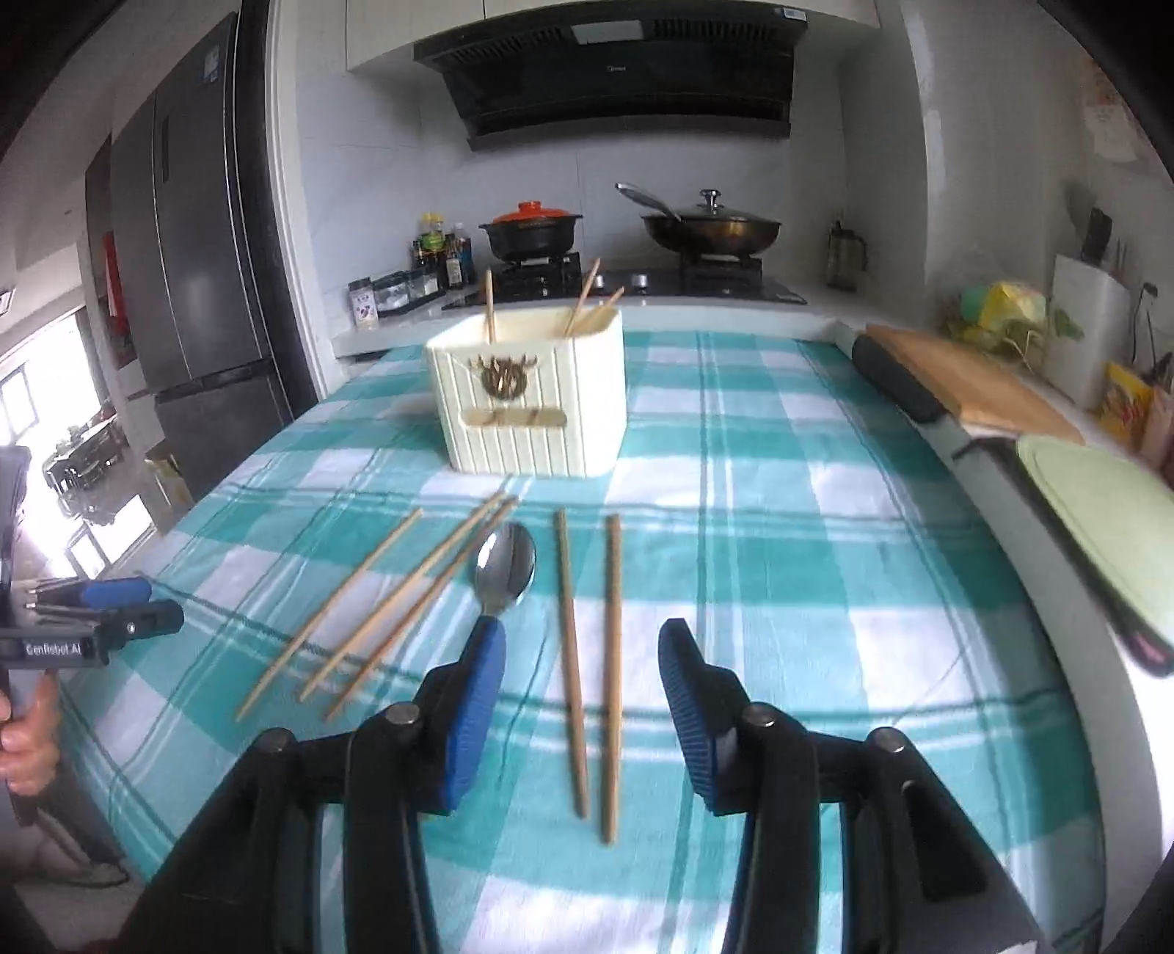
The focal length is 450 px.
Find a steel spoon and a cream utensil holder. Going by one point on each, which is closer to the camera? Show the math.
Steel spoon: at (507, 561), depth ~ 29.4 cm
Cream utensil holder: at (531, 392), depth ~ 35.6 cm
Compare the depths: 29.4 < 35.6
Answer: steel spoon
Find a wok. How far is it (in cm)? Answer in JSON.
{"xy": [708, 231], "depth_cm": 76.6}
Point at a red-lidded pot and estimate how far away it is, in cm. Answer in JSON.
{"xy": [531, 227], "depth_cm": 87.9}
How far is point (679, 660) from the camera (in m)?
0.097
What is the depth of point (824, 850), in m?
0.136
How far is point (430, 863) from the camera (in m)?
0.149
